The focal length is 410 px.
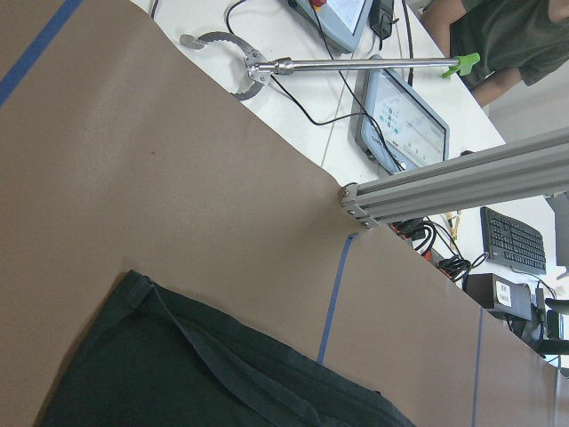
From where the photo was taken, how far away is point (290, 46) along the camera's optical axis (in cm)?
70.6

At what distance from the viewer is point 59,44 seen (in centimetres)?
34.5

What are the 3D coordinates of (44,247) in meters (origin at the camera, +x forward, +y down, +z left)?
(0.313, 0.024, 0.183)

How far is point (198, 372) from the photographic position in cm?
37.8

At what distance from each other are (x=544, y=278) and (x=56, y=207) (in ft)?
4.91

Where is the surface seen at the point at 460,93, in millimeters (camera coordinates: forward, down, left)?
(1158, -342, -493)

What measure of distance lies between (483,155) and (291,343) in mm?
286

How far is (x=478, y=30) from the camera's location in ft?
4.29

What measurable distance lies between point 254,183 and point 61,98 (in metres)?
0.20

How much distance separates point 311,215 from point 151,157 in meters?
0.21

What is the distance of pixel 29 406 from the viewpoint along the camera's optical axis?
0.29 m

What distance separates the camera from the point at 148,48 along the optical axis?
40.0cm

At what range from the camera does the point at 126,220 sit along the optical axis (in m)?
0.36

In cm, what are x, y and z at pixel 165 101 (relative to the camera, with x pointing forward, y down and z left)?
(40.5, -11.2, 11.7)

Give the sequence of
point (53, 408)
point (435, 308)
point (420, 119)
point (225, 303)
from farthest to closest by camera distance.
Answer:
point (420, 119)
point (435, 308)
point (225, 303)
point (53, 408)

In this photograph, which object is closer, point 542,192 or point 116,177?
point 116,177

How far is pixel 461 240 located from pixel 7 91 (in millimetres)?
962

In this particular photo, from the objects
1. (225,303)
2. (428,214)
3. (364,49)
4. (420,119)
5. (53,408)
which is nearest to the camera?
(53,408)

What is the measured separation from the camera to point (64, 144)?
0.34 m

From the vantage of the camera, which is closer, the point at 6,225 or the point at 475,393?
the point at 6,225

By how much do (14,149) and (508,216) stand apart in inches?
49.70

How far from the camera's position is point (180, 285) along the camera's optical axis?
38.5cm

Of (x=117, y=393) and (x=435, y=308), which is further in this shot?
(x=435, y=308)
